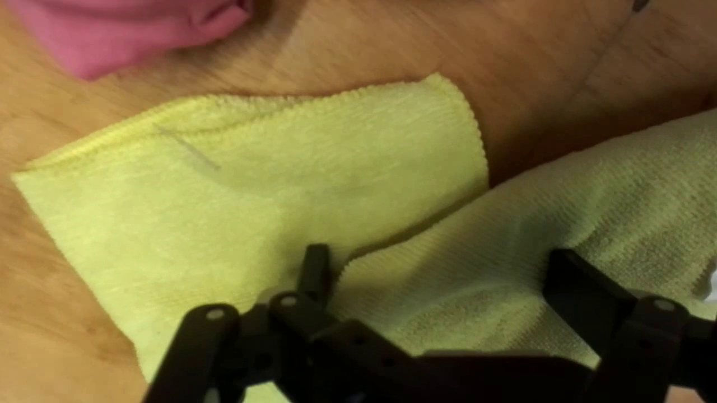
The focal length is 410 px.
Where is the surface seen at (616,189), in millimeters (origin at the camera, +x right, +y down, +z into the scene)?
(83, -5, 134)

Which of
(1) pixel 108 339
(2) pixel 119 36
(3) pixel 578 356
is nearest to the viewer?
(2) pixel 119 36

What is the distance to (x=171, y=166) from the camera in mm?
145

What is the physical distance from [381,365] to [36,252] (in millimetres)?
163

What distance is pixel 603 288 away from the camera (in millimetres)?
124

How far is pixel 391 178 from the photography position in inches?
5.73

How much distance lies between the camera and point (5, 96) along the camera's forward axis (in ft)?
0.478

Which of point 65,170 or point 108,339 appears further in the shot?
point 108,339

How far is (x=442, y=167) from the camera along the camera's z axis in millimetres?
144

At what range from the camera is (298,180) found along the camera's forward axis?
145 mm

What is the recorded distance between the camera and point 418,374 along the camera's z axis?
0.259ft

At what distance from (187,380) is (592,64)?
149 millimetres

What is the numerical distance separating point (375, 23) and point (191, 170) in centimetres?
8.1

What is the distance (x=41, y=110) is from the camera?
0.483 ft

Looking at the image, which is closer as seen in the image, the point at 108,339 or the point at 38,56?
the point at 38,56

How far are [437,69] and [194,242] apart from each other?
10.9 centimetres

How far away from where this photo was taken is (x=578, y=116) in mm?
143

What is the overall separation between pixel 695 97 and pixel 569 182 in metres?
0.054

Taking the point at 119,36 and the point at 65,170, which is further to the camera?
the point at 65,170

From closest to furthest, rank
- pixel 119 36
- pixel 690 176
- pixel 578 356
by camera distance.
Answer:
1. pixel 119 36
2. pixel 690 176
3. pixel 578 356

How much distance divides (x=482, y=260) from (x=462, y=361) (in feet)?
0.173

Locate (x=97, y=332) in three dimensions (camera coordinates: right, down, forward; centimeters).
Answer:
(-11.7, 5.7, 18.3)

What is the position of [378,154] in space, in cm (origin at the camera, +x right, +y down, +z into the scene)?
(0.6, -1.7, 14.1)
